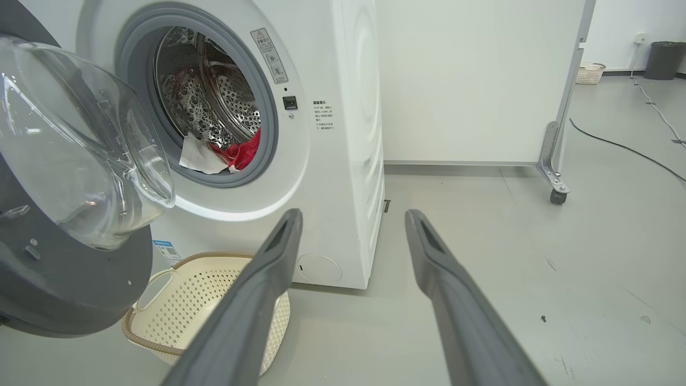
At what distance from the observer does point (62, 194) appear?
0.26 meters

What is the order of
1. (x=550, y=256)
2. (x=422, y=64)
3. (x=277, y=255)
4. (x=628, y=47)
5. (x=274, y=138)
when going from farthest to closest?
(x=628, y=47)
(x=422, y=64)
(x=550, y=256)
(x=274, y=138)
(x=277, y=255)

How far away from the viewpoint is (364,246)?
55.7 centimetres

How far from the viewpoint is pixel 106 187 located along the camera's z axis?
298mm

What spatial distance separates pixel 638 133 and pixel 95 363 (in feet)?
6.55

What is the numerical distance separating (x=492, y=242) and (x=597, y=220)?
0.31 m

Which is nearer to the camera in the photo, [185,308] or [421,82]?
[185,308]

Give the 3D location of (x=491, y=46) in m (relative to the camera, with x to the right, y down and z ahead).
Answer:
(0.437, -0.488, 0.759)

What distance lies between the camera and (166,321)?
1.777 feet

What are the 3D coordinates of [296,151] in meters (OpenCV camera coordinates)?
(-0.083, -0.106, 0.459)

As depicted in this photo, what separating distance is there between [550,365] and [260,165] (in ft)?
2.00

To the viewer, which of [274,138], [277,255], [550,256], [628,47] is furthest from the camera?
[628,47]

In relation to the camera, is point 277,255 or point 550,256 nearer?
point 277,255

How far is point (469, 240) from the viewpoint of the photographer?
70.7 cm

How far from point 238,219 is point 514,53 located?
2.938 ft

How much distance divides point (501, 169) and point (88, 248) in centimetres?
118.9

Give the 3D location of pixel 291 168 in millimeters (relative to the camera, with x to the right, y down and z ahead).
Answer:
(-95, -80, 479)

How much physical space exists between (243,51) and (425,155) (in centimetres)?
72.6

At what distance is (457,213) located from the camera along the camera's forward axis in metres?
0.81

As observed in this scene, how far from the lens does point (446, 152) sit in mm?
941

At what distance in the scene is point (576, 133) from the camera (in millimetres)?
1228

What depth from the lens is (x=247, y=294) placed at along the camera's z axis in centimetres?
7.2

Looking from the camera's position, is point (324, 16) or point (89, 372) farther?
point (89, 372)
